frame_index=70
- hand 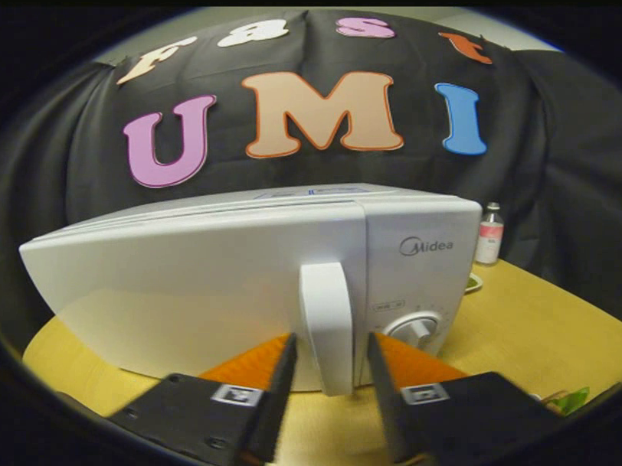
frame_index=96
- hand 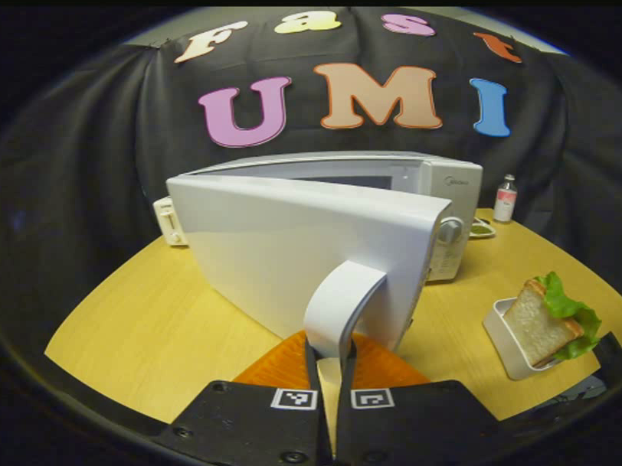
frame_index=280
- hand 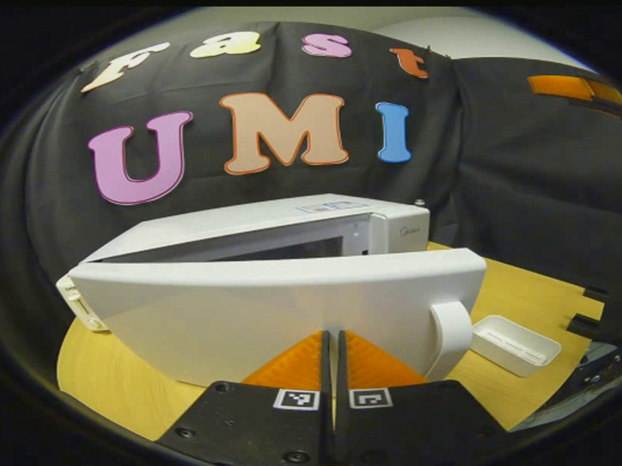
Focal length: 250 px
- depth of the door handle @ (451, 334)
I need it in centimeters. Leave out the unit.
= 11.5
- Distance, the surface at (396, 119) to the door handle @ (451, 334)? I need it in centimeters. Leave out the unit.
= 87.3
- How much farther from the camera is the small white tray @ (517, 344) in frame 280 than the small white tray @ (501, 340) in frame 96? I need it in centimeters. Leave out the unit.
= 4.0
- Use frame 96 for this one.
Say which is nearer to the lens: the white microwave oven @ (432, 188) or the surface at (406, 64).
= white microwave oven @ (432, 188)
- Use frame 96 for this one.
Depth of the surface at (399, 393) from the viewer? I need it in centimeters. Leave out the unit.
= 6.5
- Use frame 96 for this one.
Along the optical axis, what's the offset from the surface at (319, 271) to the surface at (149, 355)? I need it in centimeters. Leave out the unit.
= 10.2
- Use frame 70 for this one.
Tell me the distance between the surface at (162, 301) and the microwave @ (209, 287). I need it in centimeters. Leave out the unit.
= 4.0
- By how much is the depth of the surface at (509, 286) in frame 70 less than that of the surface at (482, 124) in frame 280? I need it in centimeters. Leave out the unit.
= 44.3
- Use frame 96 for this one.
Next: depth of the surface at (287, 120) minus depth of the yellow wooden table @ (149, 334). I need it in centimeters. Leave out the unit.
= 36.2
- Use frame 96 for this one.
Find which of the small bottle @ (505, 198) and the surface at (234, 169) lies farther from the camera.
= small bottle @ (505, 198)
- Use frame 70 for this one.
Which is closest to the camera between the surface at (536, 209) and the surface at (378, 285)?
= surface at (378, 285)
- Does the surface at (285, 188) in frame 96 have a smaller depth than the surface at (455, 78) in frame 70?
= Yes.
